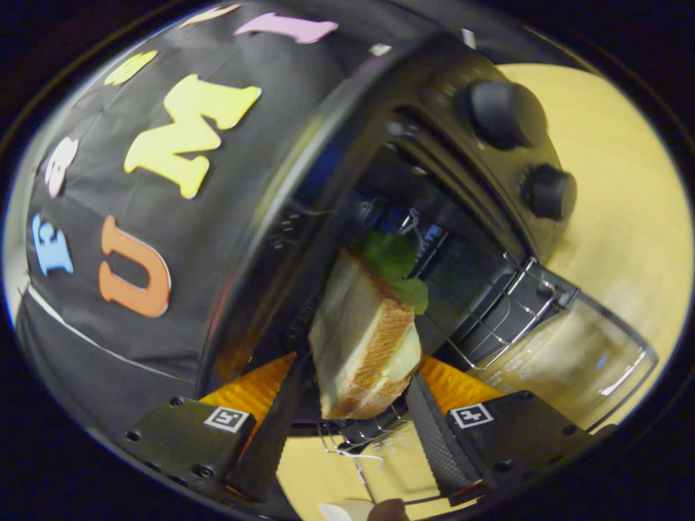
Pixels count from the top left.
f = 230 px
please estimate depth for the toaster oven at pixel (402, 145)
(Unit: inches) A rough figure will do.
3in

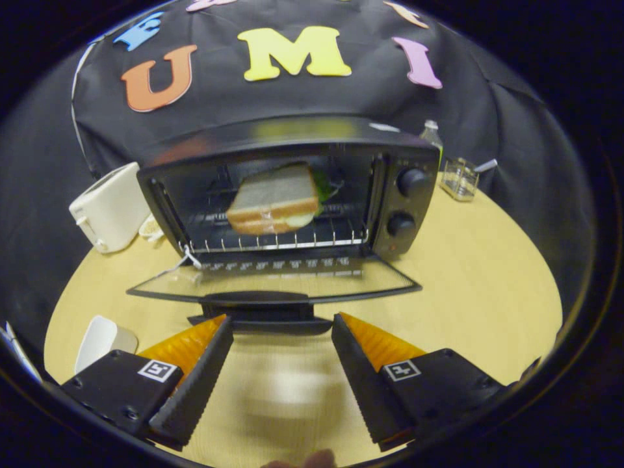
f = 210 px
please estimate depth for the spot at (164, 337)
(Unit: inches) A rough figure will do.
7in

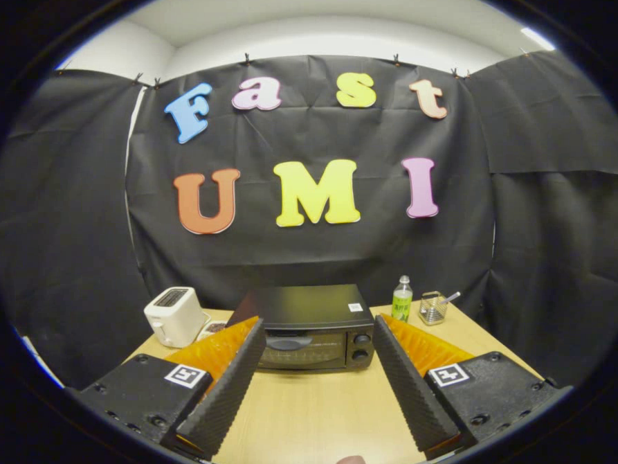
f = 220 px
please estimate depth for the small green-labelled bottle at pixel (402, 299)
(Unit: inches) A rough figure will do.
24in

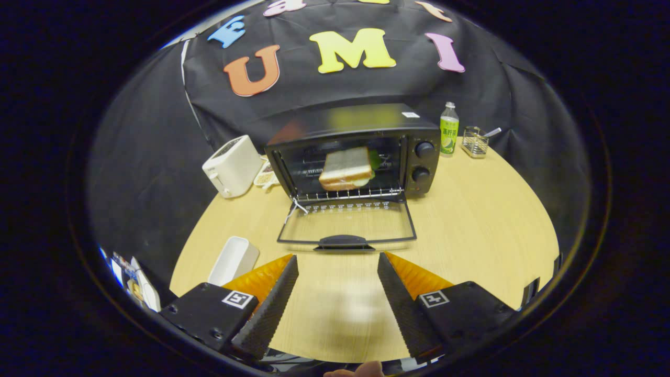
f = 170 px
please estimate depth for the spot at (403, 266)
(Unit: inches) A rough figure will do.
4in

